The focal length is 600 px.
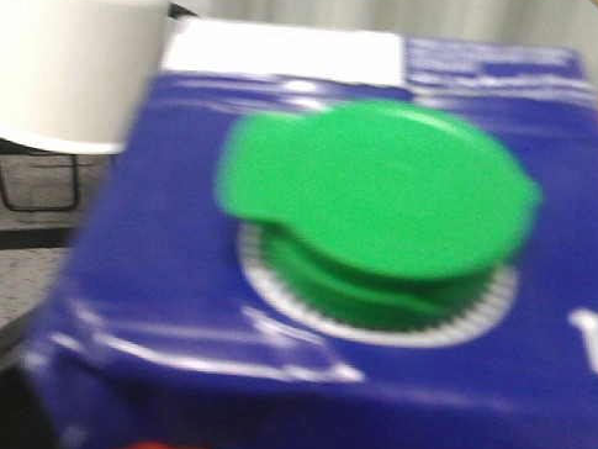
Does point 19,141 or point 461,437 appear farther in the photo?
point 19,141

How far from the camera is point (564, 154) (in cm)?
8.3

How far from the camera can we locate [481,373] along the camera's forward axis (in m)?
0.06

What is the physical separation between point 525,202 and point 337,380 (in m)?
0.03

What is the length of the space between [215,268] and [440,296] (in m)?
0.02

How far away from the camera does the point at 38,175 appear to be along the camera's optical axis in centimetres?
44.1

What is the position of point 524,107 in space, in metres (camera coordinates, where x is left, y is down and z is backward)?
(-0.034, -0.018, -0.091)

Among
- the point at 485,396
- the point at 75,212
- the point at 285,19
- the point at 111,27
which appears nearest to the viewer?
the point at 485,396

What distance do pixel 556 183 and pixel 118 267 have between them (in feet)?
0.18

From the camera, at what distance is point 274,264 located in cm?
6.6

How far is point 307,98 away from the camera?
0.09 m

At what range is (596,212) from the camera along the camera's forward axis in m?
0.08

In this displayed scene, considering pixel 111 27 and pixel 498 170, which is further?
pixel 111 27

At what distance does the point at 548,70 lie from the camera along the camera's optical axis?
9.8 cm

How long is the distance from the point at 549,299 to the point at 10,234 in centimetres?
37.1

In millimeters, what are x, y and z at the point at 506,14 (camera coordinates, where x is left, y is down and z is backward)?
(-185, -187, -528)

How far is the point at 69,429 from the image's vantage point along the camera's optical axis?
63 mm

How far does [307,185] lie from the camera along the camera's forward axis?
6.5cm

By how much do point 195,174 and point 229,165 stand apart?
0.01 metres

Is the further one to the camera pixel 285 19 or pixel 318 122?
pixel 285 19

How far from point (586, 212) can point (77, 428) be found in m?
0.06

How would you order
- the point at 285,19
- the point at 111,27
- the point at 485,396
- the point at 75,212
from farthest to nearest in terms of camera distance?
the point at 285,19 > the point at 75,212 > the point at 111,27 > the point at 485,396

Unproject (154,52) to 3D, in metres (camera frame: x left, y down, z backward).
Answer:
(0.077, -0.092, -0.323)
